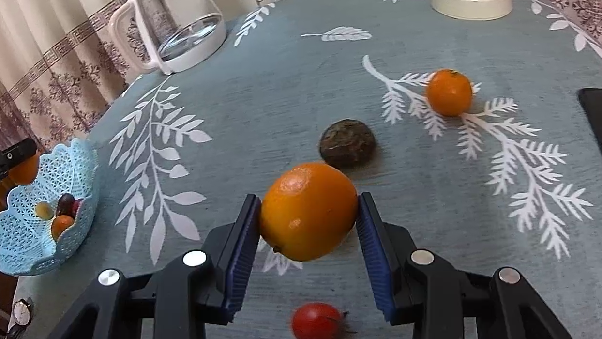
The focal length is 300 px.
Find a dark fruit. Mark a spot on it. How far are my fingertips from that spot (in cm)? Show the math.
Where the fingertips would meet: pixel (311, 207), depth: about 12.9 cm
Dark fruit: pixel (349, 144), depth: about 21.7 cm
Ahead = object depth - fingertip depth = 21.7 - 12.9 = 8.8 cm
Right of the fingertips: about 2.9 cm
Down from the fingertips: about -2.3 cm
Total distance = sqrt(ahead^2 + right^2 + down^2) = sqrt(8.8^2 + 2.9^2 + (-2.3)^2) = 9.5 cm
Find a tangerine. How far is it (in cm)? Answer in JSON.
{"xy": [449, 93], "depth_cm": 21.5}
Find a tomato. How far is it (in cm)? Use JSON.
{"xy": [317, 324], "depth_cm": 12.8}
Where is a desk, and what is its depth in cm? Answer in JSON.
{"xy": [292, 77], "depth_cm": 34.3}
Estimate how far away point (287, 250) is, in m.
0.104
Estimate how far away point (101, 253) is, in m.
0.229
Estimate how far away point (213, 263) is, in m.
0.075
